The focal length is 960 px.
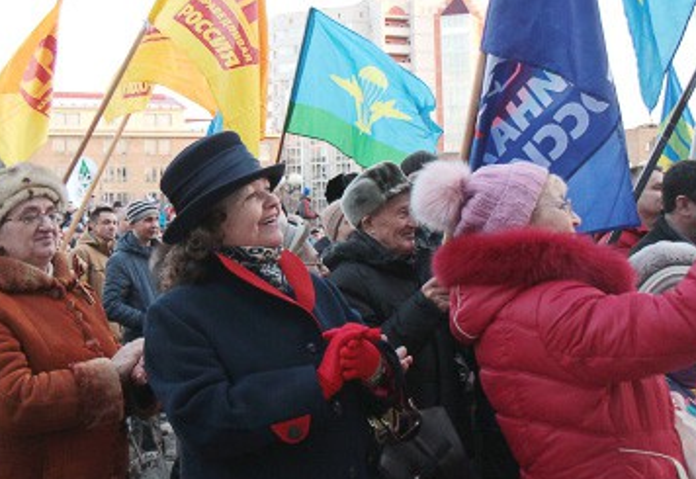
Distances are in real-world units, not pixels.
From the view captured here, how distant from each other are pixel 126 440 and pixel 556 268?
1.65 meters

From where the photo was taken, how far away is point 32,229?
11.1 ft

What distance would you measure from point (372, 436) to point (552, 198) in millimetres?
908

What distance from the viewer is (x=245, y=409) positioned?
2.53 metres

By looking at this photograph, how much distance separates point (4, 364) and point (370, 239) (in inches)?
63.0

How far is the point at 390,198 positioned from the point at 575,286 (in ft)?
4.77

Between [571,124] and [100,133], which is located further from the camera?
[100,133]

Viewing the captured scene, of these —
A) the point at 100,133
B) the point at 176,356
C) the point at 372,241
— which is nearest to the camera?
the point at 176,356

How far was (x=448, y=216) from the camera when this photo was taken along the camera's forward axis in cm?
306

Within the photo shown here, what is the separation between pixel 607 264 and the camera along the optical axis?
109 inches

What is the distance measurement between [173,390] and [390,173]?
1801mm

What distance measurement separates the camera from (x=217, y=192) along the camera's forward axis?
2764 mm

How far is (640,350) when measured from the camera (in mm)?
2509

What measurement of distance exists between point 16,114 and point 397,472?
19.2ft

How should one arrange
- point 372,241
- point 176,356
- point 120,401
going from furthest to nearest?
1. point 372,241
2. point 120,401
3. point 176,356

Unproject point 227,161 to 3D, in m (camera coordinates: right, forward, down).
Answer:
(-0.35, 2.82, -0.23)

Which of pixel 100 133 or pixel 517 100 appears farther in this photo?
pixel 100 133

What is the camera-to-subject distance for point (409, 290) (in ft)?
13.1

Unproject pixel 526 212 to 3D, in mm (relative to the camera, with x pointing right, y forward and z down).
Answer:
(537, 2910, -83)

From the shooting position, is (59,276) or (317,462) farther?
(59,276)

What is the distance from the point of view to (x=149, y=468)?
3.66 metres

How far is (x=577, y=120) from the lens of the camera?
12.3ft

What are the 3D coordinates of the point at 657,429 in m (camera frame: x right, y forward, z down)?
(0.88, 2.76, 0.54)
